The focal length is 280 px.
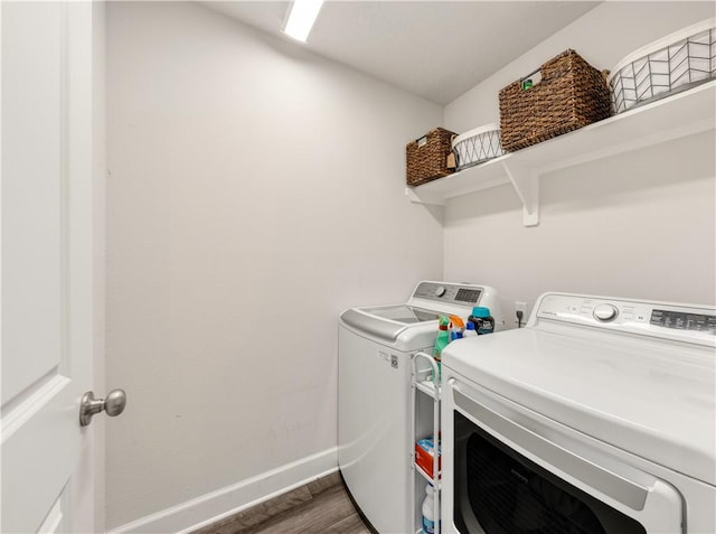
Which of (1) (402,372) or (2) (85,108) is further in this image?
(1) (402,372)

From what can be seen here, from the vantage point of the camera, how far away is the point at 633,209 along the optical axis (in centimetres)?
121

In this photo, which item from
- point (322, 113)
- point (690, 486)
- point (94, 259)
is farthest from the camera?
point (322, 113)

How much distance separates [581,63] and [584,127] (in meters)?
0.24

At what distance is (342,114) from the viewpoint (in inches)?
66.8

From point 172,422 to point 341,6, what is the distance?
2087mm

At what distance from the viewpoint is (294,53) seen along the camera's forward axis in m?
1.54

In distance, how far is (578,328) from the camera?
1.07 metres

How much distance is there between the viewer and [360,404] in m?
1.37

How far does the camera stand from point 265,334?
1.45m

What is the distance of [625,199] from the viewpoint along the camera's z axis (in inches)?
48.3

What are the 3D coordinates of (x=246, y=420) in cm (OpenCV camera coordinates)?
(-57, 78, 140)

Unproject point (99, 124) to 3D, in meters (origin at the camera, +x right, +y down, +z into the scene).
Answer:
(-0.95, -0.52, 1.01)

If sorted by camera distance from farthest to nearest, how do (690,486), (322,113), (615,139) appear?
(322,113)
(615,139)
(690,486)

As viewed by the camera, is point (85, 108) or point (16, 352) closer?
point (16, 352)

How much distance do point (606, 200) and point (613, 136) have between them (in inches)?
11.6

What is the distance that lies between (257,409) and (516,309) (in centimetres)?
154

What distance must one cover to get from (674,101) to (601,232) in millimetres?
571

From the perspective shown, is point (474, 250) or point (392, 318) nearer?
point (392, 318)

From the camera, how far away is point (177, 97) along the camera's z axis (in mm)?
1258

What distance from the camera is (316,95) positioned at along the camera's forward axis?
1605mm

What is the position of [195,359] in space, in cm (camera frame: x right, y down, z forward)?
(-76, 44, 129)

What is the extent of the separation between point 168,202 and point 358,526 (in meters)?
1.75
